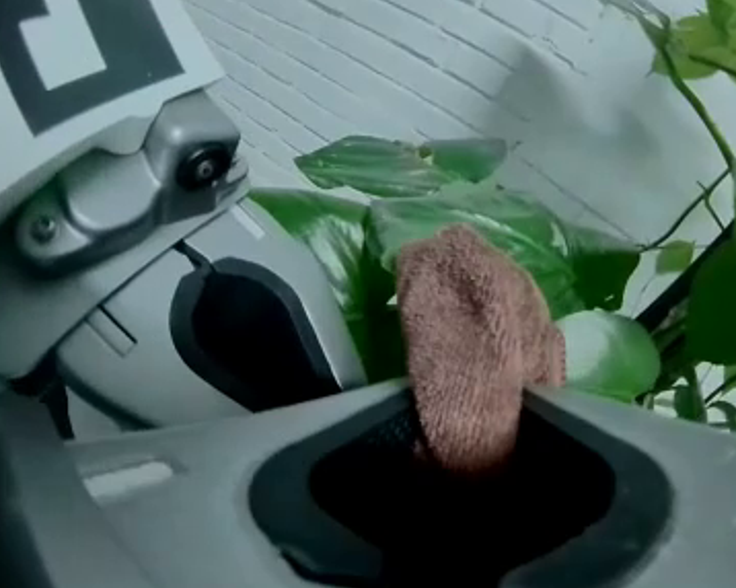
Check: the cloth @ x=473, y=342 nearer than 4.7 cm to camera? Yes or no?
no
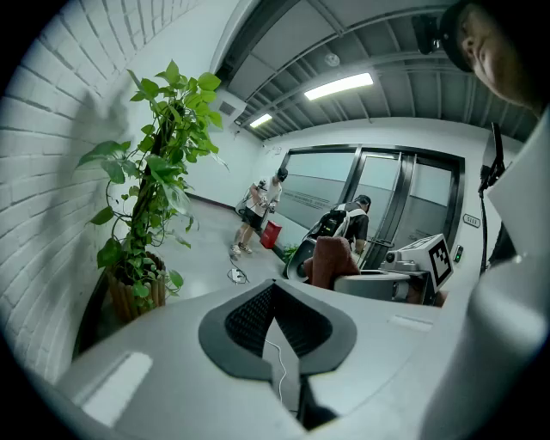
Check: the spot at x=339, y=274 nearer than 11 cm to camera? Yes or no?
no
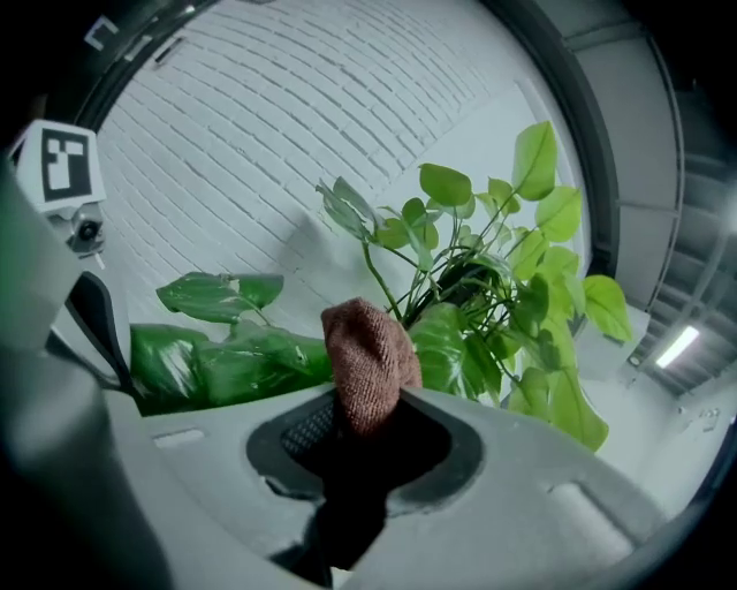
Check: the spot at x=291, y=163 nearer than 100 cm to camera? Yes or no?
yes
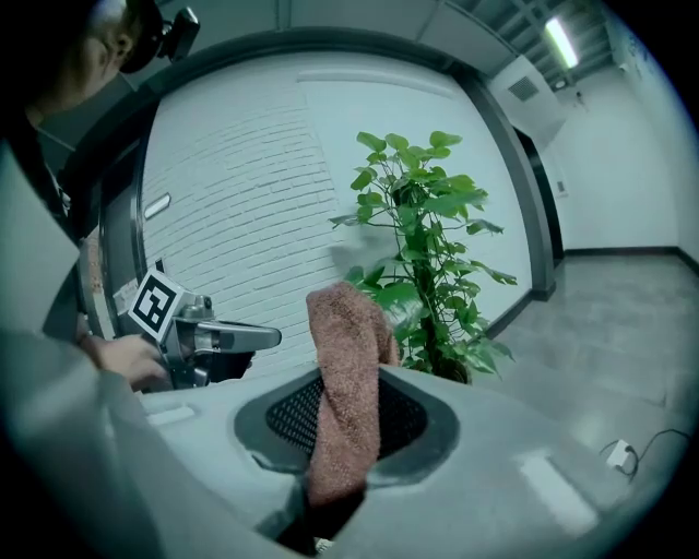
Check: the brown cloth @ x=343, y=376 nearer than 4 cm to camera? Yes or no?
no
